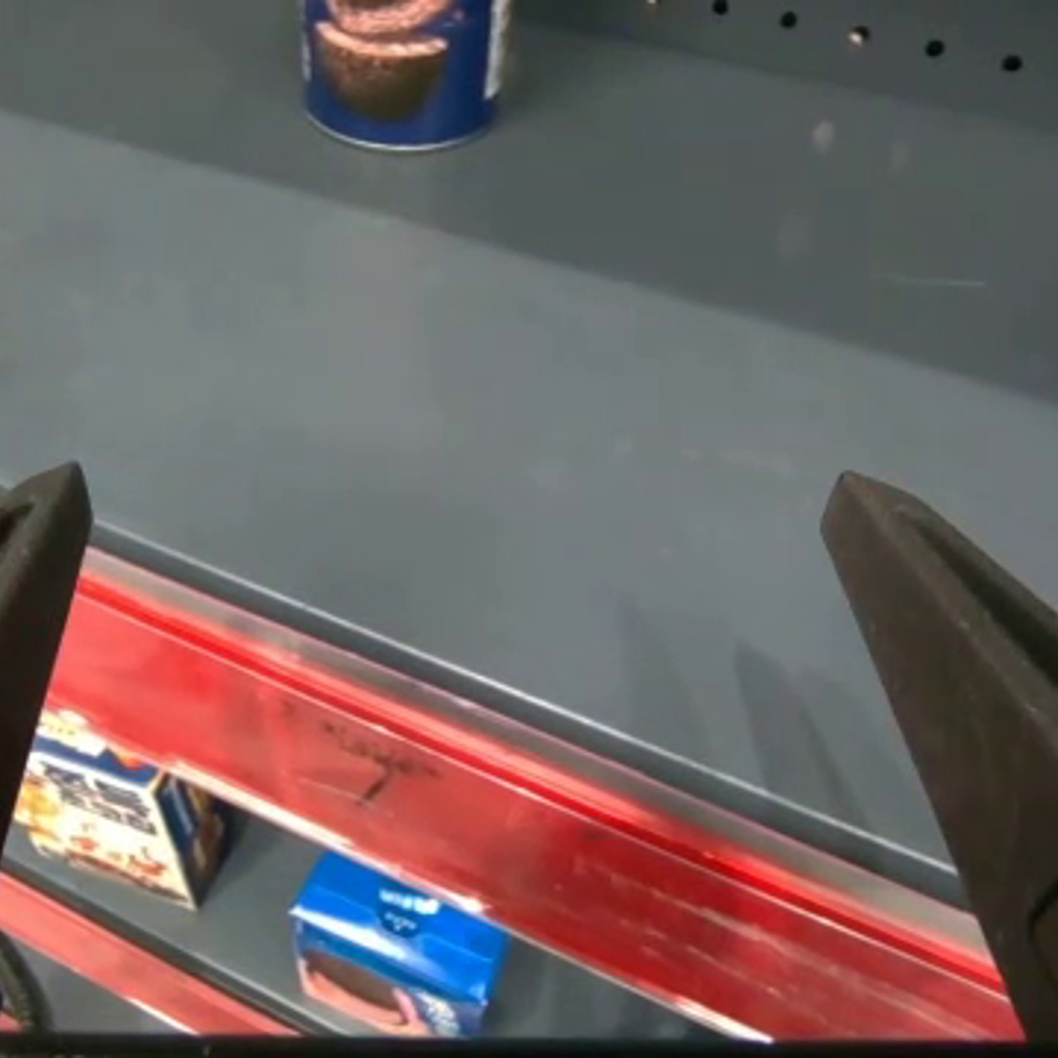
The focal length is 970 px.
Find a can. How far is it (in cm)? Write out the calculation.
Position in the image: (404, 57)
Endpoints: (304, 74), (501, 74)
Size in pixels = 501 - 304 = 197 px
Real size ≈ 5.9 cm
Distance = focal length * real size / size in pixels = 970 * 5.9 / 197 = 29.1 cm
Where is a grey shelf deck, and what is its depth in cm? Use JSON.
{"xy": [480, 383], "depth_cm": 22.7}
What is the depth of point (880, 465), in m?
0.212
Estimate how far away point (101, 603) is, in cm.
20.3
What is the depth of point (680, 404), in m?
0.223
